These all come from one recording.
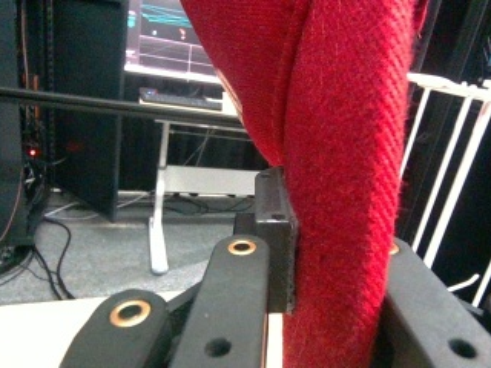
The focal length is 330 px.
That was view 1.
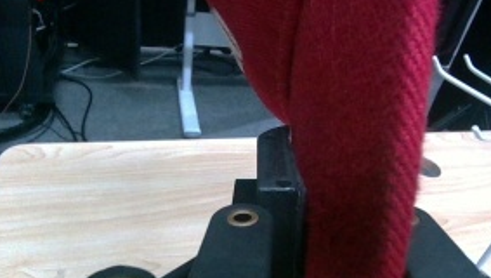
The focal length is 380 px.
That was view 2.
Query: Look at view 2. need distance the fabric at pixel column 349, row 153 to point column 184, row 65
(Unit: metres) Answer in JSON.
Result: {"result_m": 1.68}
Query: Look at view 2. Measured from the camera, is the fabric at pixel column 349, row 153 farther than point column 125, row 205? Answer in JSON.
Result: {"result": false}
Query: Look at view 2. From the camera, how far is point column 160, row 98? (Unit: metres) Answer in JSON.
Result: {"result_m": 1.72}
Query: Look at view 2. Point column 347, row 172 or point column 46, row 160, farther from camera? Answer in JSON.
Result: {"result": "point column 46, row 160"}
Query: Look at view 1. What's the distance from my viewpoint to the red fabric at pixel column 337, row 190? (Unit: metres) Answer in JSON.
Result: {"result_m": 0.07}
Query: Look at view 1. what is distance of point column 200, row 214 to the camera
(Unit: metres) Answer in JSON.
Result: {"result_m": 2.08}
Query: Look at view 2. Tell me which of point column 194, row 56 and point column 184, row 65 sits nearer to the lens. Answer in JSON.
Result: {"result": "point column 184, row 65"}
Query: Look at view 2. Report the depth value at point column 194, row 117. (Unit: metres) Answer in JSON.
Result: {"result_m": 1.57}
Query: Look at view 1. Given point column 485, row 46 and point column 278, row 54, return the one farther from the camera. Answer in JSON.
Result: {"result": "point column 485, row 46"}
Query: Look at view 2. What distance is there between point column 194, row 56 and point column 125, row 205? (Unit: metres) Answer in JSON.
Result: {"result_m": 1.82}
